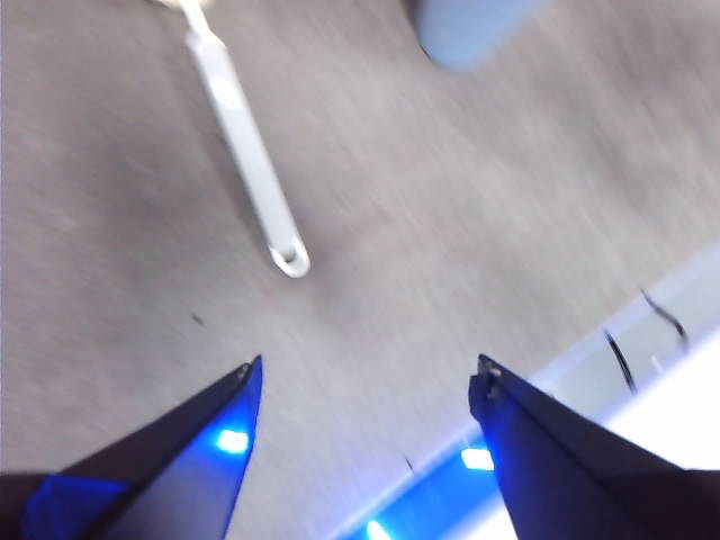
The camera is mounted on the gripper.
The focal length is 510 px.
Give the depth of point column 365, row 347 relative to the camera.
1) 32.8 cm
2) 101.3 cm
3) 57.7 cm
1) 32.8 cm
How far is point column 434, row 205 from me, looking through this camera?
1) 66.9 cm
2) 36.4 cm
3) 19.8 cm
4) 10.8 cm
2) 36.4 cm
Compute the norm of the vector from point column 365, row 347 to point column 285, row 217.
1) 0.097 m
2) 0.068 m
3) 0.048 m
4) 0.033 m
1) 0.097 m
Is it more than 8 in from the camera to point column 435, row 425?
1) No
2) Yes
1) No
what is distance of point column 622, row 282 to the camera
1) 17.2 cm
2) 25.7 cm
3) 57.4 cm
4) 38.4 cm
4) 38.4 cm
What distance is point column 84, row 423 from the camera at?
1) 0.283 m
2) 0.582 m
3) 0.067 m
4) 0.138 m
1) 0.283 m
